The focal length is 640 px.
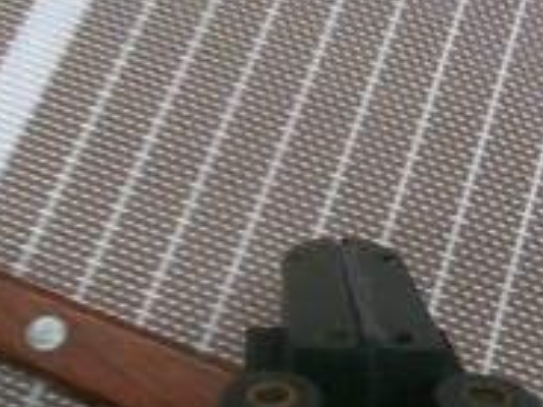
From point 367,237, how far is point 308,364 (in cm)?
5.6

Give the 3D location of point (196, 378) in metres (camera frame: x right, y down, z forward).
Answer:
(-0.013, 0.030, 0.107)

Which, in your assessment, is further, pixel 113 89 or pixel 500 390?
pixel 113 89

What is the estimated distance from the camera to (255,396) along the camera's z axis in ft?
0.23

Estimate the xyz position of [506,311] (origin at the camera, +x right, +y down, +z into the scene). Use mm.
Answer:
(46, 21, 123)

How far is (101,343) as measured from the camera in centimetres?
10.8

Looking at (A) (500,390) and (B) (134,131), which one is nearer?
(A) (500,390)

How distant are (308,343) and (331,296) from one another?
0.039 ft

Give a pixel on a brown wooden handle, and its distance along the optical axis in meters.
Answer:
(39, 334), 0.108 meters

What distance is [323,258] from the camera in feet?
0.32

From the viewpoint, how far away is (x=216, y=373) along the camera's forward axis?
107 millimetres

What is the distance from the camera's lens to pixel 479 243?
12.8 centimetres

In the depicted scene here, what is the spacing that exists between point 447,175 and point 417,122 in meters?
0.01

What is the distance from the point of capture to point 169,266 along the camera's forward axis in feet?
0.41

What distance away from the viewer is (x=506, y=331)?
122 mm

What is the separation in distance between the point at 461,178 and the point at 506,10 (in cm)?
4.2

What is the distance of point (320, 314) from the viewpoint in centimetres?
8.2
